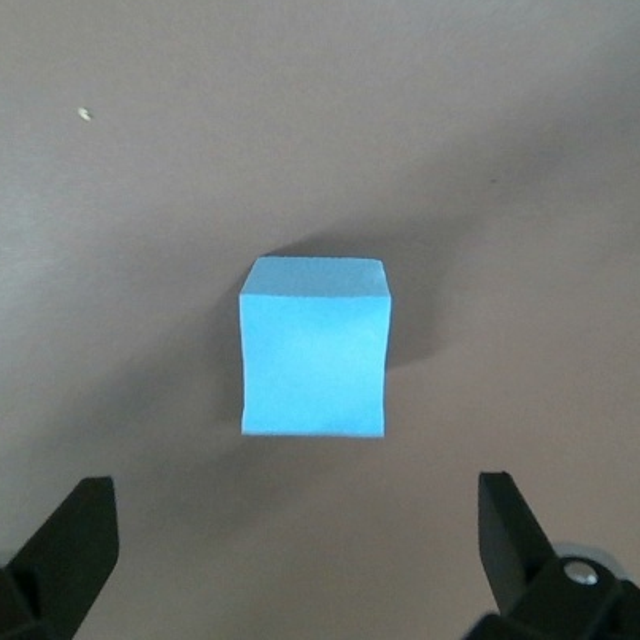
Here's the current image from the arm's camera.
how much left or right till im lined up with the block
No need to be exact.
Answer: right by 3 mm
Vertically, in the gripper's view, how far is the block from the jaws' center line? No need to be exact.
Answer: up by 23 mm
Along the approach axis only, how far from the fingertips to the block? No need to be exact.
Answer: 54 mm
